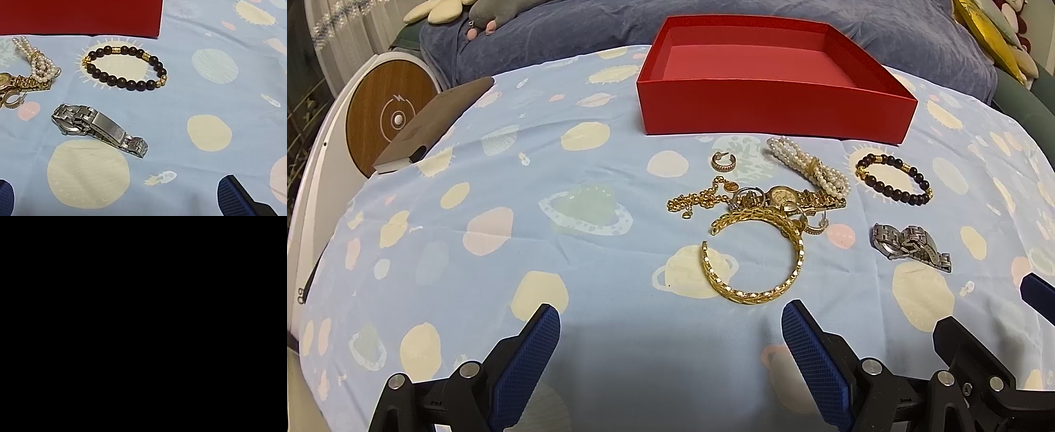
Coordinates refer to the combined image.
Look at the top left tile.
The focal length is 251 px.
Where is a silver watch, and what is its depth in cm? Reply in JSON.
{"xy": [99, 126], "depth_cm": 16.3}
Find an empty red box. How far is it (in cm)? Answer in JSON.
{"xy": [56, 14], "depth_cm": 23.5}
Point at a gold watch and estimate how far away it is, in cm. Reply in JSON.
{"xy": [3, 81], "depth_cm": 20.4}
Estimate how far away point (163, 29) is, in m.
0.260
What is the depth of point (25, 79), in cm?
20.9
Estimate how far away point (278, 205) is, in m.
0.134
